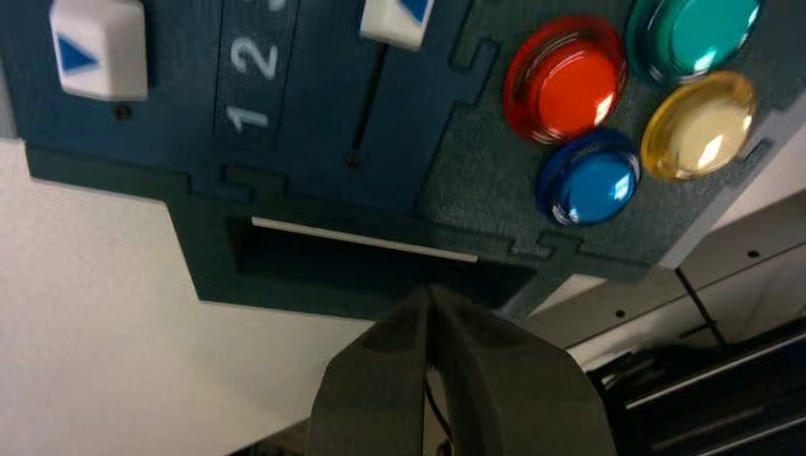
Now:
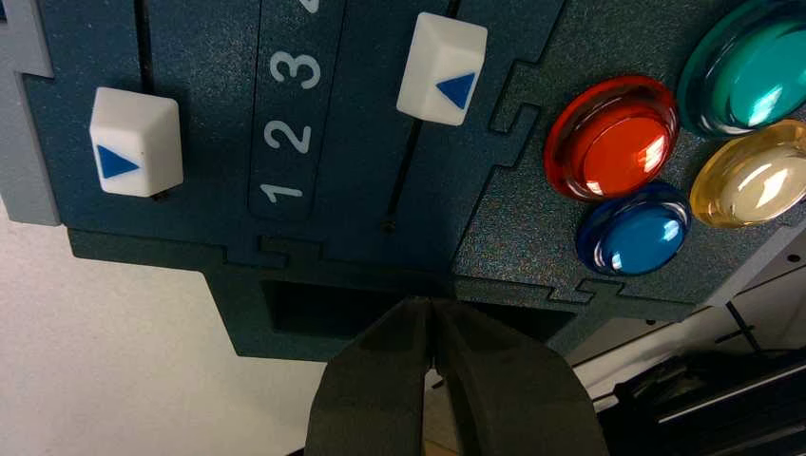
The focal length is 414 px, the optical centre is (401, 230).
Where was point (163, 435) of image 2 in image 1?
[117, 396]
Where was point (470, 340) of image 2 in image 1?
on the gripper
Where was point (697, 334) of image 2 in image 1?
[663, 328]
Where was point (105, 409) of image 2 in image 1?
[54, 361]
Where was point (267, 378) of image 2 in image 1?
[229, 336]
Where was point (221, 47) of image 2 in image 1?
out of view
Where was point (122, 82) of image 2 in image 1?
out of view
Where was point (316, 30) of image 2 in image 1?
out of view
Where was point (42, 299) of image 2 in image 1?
out of view
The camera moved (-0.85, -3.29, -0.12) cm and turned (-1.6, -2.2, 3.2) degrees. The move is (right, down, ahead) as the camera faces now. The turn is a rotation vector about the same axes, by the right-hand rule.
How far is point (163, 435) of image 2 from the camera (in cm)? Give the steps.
In image 1: (117, 396)
Lens distortion: small
Without the rotation = (117, 396) rotated by (1.6, 2.2, -3.2) degrees = (152, 393)
Disparity in y = 393 - 435 = -42 px
Pixels from centre = 393 - 230 = 163 px
Depth = (focal length * move down - pixels from centre * move ahead) / disparity = (414 * (-3.29) - 163 * (-0.12)) / (-42) = (-1362.06 - (-19.56)) / (-42) = -1342.5 / (-42) = 32.0 cm
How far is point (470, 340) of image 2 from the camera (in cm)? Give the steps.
In image 1: it moves with the camera, so can't triangulate
Depth by eye ~ 9.5 cm
